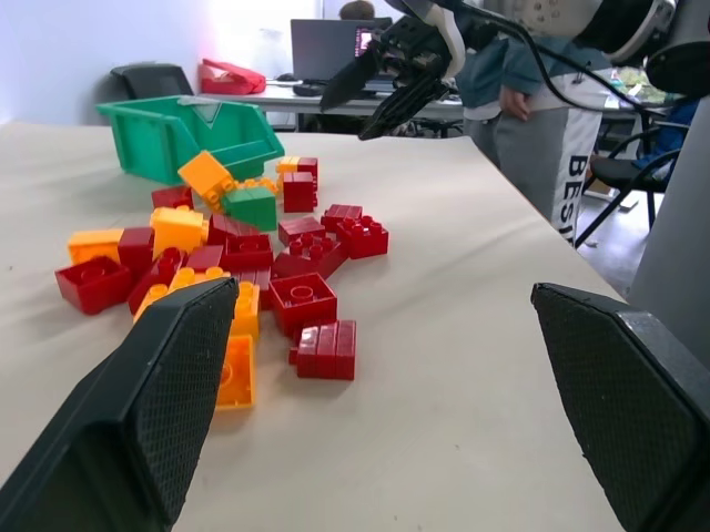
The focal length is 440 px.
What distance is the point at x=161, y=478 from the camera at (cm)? About 6.4 cm.
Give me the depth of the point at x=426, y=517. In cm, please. 16.1 cm or so.
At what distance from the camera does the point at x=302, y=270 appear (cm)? Estimated at 29.7 cm.
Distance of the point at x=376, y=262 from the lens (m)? Depth: 0.349 m.
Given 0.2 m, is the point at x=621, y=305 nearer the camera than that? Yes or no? Yes.
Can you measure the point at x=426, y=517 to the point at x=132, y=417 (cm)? Somewhere around 13.9 cm.
